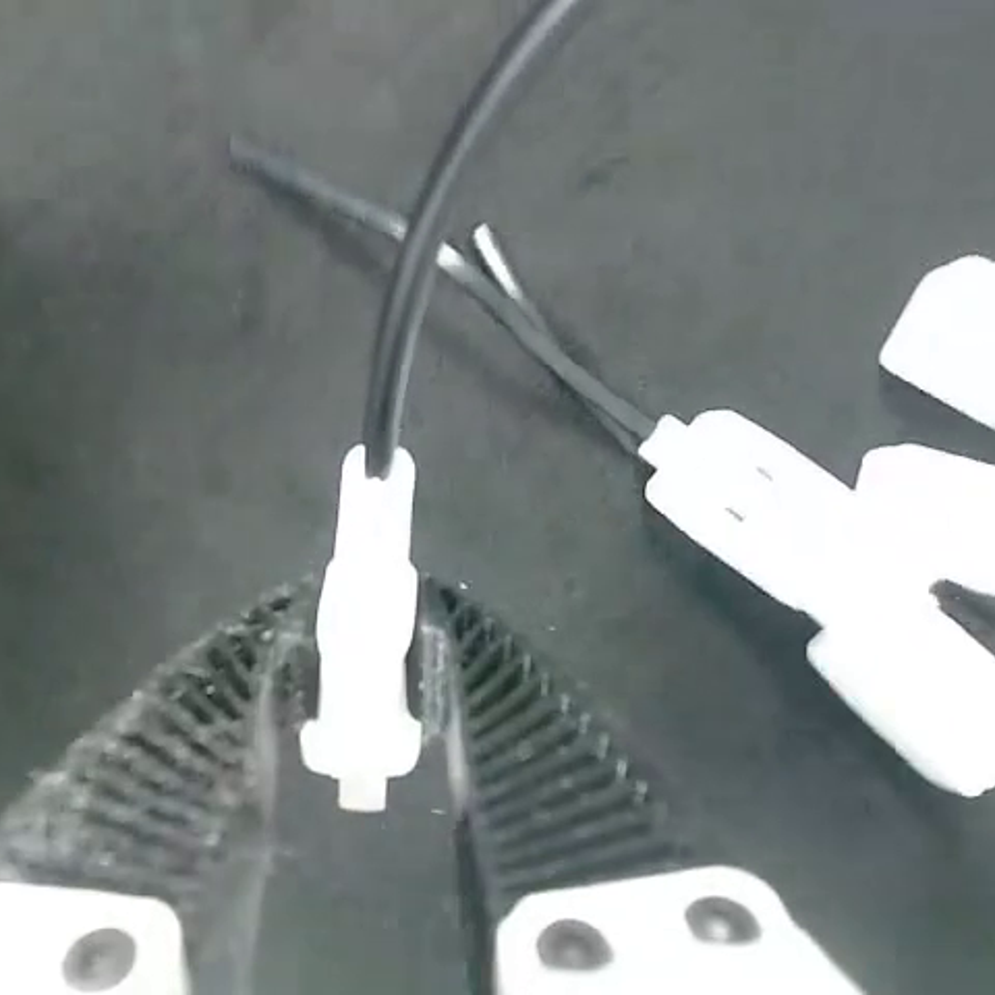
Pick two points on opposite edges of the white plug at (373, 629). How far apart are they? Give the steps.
Actual span ≈ 1.3 cm
Opposite edges: (316, 629), (413, 629)
Apparent span = 413 − 316 = 97 px
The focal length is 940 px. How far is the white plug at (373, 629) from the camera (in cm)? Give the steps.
Distance from the camera = focal length × actual span / apparent span = 940 × 1.3 / 97 = 12.6 cm
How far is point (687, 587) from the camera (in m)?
0.24
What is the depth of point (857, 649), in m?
0.23
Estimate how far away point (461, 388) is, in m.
0.24
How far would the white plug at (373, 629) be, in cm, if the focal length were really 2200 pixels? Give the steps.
Distance from the camera = focal length × actual span / apparent span = 2200 × 1.3 / 97 = 29.5 cm
